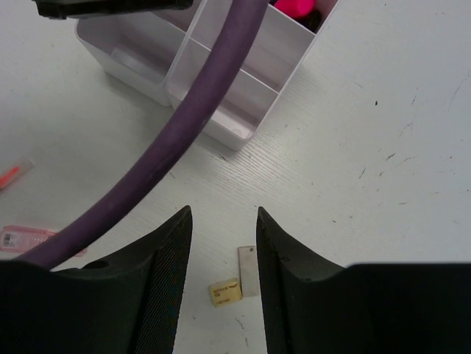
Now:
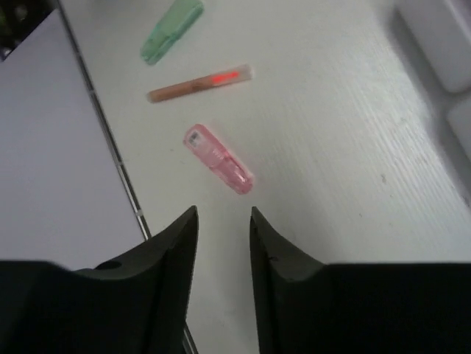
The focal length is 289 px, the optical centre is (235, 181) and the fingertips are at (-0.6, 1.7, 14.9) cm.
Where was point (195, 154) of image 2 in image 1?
[17, 252]
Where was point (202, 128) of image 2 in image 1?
[12, 228]
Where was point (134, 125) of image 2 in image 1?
out of view
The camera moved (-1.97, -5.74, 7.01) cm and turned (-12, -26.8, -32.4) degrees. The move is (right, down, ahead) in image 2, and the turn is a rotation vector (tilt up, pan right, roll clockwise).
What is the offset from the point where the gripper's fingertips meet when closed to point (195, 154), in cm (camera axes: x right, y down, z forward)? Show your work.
Match in image 1: (17, 252)
Lens distortion: small
With the camera's turn undone = (17, 252) rotated by (12, 26.8, 32.4) degrees = (189, 115)
Parallax in y = 115 - 154 = -39 px
Pixels from centre = 115 - 181 = -66 px
Depth = (focal length * move down - pixels from centre * move ahead) / parallax = (289 * (-5.74) - (-66) * 7.01) / (-39) = (-1658.86 - (-462.66)) / (-39) = -1196.2 / (-39) = 30.7 cm
Right of the camera = (x - centre x) * depth / focal length = (195 - 235) * 30.7 / 289 = -4.2 cm
Down from the camera = (y - centre y) * depth / focal length = (154 - 181) * 30.7 / 289 = -2.9 cm
Offset = (right, down, depth) - fingertips = (-4.2, -2.9, 30.7) - (-0.6, 1.7, 14.9) = (-3.6, -4.6, 15.8) cm
Between the fingers? no
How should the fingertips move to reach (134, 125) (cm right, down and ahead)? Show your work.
Match in image 1: out of view, so can't triangulate
Depth by eye: about 33.2 cm
Right of the camera = (x - centre x) * depth / focal length = (134 - 235) * 33.2 / 289 = -11.6 cm
Down from the camera = (y - centre y) * depth / focal length = (125 - 181) * 33.2 / 289 = -6.4 cm
Offset = (right, down, depth) - fingertips = (-11.6, -6.4, 33.2) - (-0.6, 1.7, 14.9) = (-11.0, -8.1, 18.3) cm
Between the fingers? no
